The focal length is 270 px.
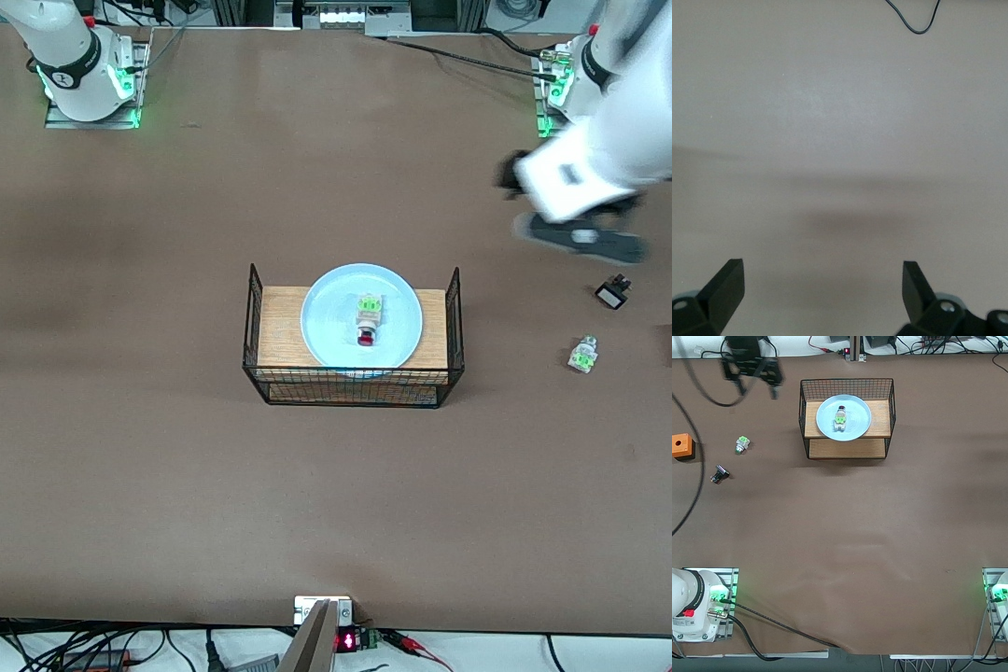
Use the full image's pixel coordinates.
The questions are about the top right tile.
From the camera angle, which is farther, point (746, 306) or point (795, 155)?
point (746, 306)

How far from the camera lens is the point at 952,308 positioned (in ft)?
0.33

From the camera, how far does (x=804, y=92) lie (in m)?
0.53

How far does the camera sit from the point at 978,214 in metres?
0.55

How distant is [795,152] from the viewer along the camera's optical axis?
1.774 ft

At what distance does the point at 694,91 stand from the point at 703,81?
2.7 centimetres

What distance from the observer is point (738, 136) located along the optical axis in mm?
539

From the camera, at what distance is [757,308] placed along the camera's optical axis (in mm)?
581

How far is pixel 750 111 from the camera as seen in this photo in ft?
1.75

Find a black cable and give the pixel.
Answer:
(919, 32)

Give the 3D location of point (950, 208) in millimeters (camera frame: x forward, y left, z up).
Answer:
(552, -227, -84)

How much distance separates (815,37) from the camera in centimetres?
51.6

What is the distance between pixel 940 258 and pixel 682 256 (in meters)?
0.55

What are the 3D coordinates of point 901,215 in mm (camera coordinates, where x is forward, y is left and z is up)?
(554, -126, -97)

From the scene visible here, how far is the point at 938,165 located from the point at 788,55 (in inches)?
14.35

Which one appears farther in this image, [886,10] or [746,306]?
[746,306]

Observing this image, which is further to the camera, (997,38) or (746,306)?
(746,306)

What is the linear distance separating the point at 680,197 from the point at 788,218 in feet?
0.74
